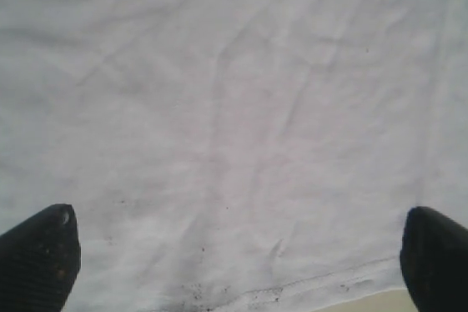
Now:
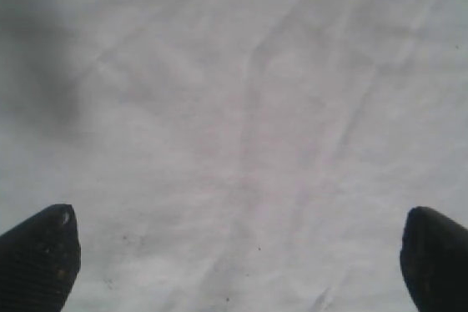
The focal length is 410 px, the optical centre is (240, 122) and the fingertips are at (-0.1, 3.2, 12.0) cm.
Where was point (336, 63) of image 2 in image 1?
[280, 63]
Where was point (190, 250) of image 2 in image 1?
[173, 211]
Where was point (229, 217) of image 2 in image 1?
[203, 183]
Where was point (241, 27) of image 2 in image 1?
[209, 37]
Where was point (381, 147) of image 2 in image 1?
[316, 126]
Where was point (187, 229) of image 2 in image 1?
[170, 194]
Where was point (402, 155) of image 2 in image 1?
[332, 132]
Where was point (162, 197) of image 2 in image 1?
[151, 168]
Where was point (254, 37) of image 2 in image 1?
[219, 45]
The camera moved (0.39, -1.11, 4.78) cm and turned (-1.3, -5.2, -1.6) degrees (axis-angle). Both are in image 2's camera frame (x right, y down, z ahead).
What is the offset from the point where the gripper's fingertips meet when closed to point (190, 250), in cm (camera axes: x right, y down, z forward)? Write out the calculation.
Same point in image 1: (173, 211)
Lens distortion: small
With the camera's turn undone = (173, 211) rotated by (1.3, 5.2, 1.6) degrees = (209, 199)
Parallax in y = 199 - 250 = -51 px
Pixels from centre = 199 - 122 = 77 px
Depth = (focal length × move down - pixels from centre × move ahead) / parallax = (410 × (-1.11) - 77 × 4.78) / (-51) = (-455.1 - 368.06) / (-51) = -823.16 / (-51) = 16.1 cm
Right of the camera = (x - centre x) × depth / focal length = (190 - 240) × 16.1 / 410 = -2.0 cm
Down from the camera = (y - centre y) × depth / focal length = (250 - 122) × 16.1 / 410 = 5.0 cm
From the fingertips = (right, down, depth) - fingertips = (-2.0, 5.0, 16.1) - (-0.1, 3.2, 12.0) = (-1.9, 1.8, 4.1) cm
Between the fingers? no
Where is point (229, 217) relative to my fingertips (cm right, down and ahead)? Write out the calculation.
Same point in image 1: (203, 183)
Lens distortion: small
With the camera's turn undone = (203, 183) rotated by (1.3, 5.2, 1.6) degrees = (239, 173)
Parallax in y = 173 - 217 = -44 px
Pixels from centre = 173 - 122 = 51 px
Depth = (focal length × move down - pixels from centre × move ahead) / parallax = (410 × (-1.11) - 51 × 4.78) / (-44) = (-455.1 - 243.78) / (-44) = -698.88 / (-44) = 15.9 cm
Right of the camera = (x - centre x) × depth / focal length = (229 - 240) × 15.9 / 410 = -0.4 cm
Down from the camera = (y - centre y) × depth / focal length = (217 - 122) × 15.9 / 410 = 3.7 cm
From the fingertips = (right, down, depth) - fingertips = (-0.4, 3.7, 15.9) - (-0.1, 3.2, 12.0) = (-0.3, 0.5, 3.9) cm
Between the fingers? no
